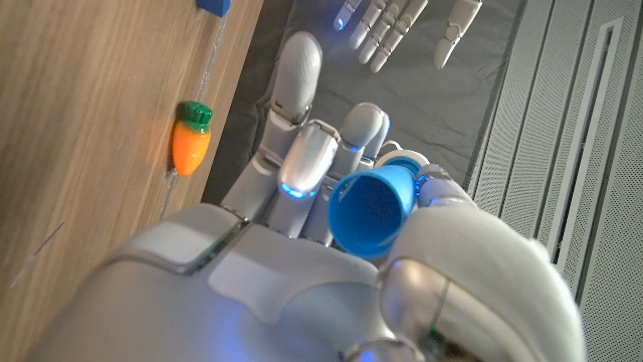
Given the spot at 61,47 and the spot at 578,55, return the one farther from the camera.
spot at 578,55
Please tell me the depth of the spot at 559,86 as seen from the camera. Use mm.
881
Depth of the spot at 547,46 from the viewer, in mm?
855
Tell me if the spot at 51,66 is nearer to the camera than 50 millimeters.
no
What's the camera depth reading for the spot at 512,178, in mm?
892
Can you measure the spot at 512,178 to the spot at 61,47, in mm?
1199
